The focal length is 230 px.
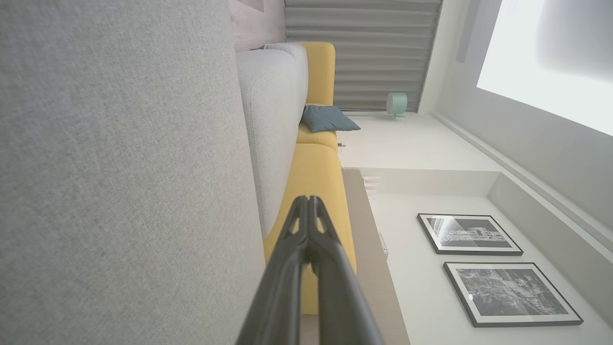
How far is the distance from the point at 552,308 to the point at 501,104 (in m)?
2.051

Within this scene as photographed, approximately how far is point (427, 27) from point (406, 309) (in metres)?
3.640

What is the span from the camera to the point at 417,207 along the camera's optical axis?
207.0 cm

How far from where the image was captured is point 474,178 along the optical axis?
212.5 centimetres

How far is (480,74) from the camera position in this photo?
2669 mm

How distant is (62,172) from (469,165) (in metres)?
2.676

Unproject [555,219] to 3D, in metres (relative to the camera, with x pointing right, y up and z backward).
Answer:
(1.732, -0.253, -1.546)

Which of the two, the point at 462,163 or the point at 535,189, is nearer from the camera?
the point at 535,189

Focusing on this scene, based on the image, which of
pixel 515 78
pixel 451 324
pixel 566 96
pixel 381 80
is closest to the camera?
pixel 451 324

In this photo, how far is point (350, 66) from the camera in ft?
11.482

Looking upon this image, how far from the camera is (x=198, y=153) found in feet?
0.790

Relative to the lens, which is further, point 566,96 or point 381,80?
point 381,80

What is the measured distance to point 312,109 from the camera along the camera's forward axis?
2.087 meters

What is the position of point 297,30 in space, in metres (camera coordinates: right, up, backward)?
(-0.135, 2.163, -3.276)

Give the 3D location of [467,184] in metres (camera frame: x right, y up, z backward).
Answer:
(1.509, -0.017, -2.165)

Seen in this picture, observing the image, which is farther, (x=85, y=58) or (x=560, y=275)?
(x=560, y=275)

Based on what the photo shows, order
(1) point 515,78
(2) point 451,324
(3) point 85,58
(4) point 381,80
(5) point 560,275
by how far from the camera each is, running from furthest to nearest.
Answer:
(4) point 381,80
(1) point 515,78
(5) point 560,275
(2) point 451,324
(3) point 85,58

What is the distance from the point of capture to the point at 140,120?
16.4 cm

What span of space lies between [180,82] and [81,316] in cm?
18.7

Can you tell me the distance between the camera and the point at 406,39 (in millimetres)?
3276

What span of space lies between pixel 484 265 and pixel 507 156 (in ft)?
4.702

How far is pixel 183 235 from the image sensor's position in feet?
0.712

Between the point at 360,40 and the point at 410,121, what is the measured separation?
4.476ft
